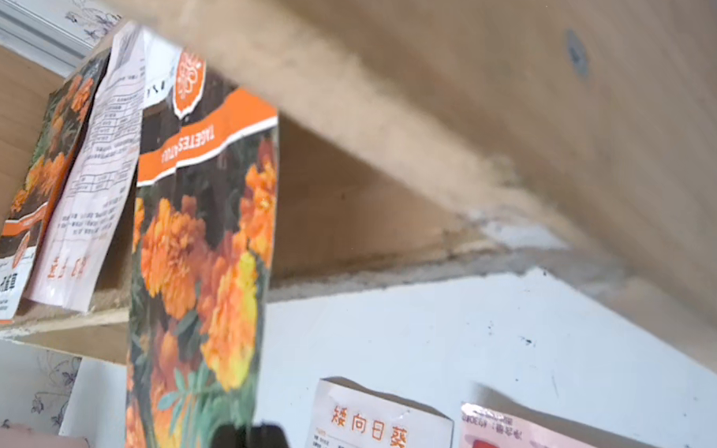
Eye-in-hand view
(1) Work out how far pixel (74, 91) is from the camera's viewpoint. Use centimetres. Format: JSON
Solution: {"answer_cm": 33.7}
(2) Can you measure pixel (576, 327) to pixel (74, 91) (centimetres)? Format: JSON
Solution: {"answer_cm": 33.5}
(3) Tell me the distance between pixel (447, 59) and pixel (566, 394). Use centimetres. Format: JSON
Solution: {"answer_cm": 27.1}
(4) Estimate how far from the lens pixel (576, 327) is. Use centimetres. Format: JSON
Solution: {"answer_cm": 31.4}
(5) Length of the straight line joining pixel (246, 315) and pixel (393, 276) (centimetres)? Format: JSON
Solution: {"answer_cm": 3.2}
